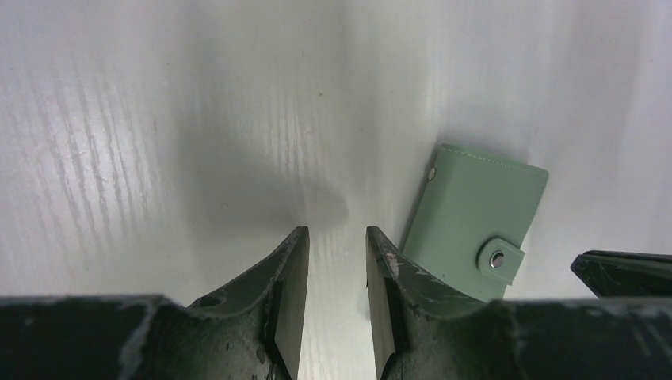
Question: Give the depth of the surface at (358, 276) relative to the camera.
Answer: Approximately 6.8 inches.

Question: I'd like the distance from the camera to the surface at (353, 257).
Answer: Approximately 6.7 inches.

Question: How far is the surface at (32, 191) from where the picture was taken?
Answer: Approximately 4.3 inches.

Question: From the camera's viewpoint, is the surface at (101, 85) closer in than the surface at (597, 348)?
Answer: No.

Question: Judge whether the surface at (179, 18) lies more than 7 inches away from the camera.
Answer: No.

